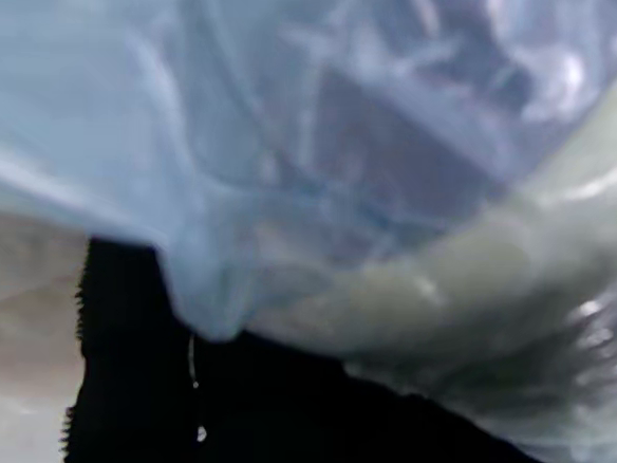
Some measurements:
What's the camera depth reading for the spot at pixel [388, 313]?
3.7 in
Q: distance between the spot at pixel [38, 448] and the spot at pixel [388, 313]?
5.0 in
Which is more close to camera, the spot at pixel [302, 154] or the spot at pixel [38, 448]?
the spot at pixel [302, 154]
How far off is the spot at pixel [99, 167] from the spot at pixel [302, 154]?
1.5 in
Could you work out the distance between the spot at pixel [18, 188] and the spot at pixel [70, 66]?
1.0 in
please estimate depth for the spot at pixel [70, 66]
4.3 in
